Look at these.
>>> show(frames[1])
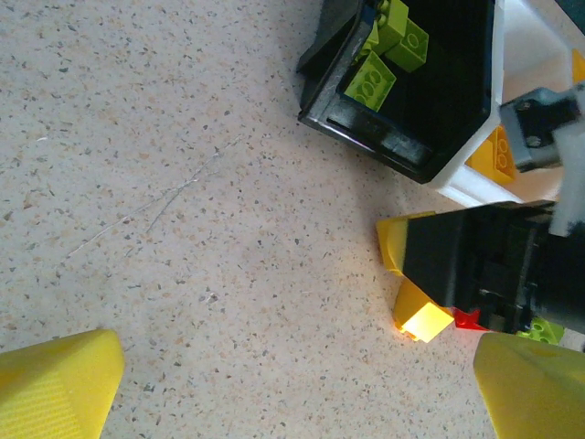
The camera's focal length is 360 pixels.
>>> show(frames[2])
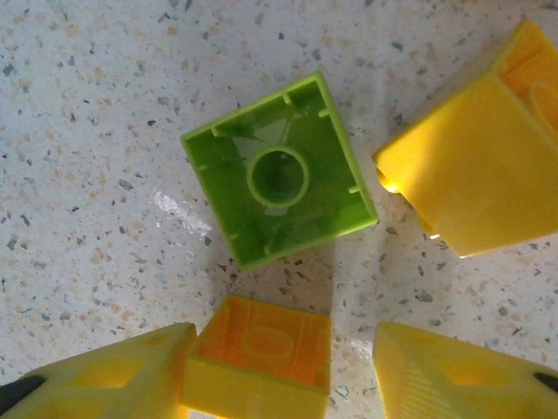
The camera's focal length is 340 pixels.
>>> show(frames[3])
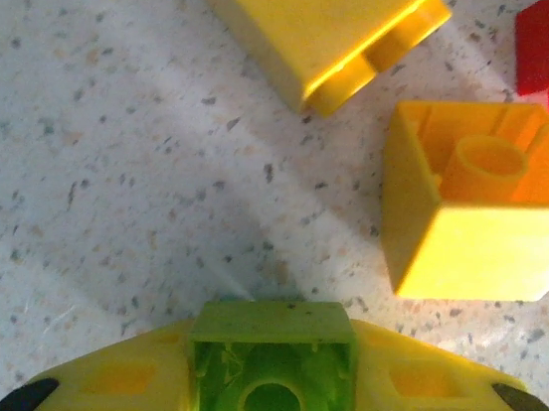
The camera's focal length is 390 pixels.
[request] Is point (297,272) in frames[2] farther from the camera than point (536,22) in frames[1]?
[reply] No.
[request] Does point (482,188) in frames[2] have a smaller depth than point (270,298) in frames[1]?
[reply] Yes.
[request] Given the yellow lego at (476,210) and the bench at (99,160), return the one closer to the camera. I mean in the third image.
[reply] The yellow lego.
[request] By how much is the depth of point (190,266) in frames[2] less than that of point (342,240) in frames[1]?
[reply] 6.4 inches.
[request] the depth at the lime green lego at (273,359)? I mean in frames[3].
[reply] 3.0 inches.
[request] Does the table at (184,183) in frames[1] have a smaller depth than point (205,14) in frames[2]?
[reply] No.
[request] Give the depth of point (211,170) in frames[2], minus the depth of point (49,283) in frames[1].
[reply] -3.8 inches.
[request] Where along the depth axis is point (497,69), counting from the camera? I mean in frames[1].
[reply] 10.3 inches.
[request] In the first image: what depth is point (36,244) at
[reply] 6.7 inches.
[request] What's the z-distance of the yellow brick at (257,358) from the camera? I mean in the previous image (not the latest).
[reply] 3.1 inches.
